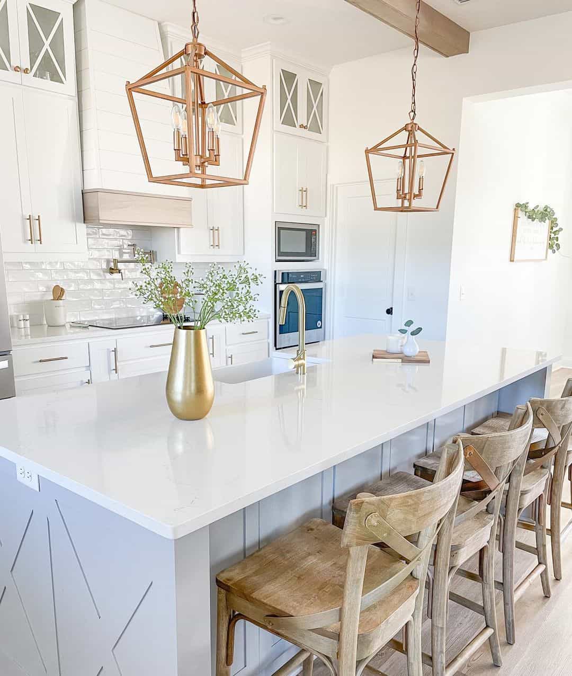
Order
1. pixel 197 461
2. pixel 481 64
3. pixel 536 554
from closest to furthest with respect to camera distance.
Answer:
pixel 197 461
pixel 536 554
pixel 481 64

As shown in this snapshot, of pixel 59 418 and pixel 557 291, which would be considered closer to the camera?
pixel 59 418

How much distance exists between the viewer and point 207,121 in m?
1.52

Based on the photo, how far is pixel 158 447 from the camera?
1.44 metres

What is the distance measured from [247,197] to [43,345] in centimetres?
224

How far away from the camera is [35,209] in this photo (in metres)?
3.37

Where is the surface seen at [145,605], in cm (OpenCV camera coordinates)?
(-32, 60, 122)

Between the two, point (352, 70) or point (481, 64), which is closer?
point (481, 64)

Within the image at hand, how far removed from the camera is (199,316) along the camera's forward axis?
5.29ft

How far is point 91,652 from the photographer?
142 centimetres

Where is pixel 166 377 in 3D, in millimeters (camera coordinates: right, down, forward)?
(-505, 168, 2293)

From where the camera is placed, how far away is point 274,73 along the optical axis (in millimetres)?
4387

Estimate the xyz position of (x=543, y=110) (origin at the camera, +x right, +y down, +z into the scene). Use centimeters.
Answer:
(269, -237, 568)

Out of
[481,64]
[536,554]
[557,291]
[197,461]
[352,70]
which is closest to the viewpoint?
[197,461]

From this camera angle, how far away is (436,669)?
176 centimetres

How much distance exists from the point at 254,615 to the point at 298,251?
3770 mm

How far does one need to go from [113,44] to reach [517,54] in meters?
2.78

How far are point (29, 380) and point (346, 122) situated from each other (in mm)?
3413

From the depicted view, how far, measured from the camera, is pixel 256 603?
1.33 m

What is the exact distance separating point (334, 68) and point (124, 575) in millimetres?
4720

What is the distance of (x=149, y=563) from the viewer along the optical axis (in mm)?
1199

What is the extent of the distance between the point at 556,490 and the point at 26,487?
6.93 ft

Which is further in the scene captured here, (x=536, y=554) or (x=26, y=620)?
(x=536, y=554)
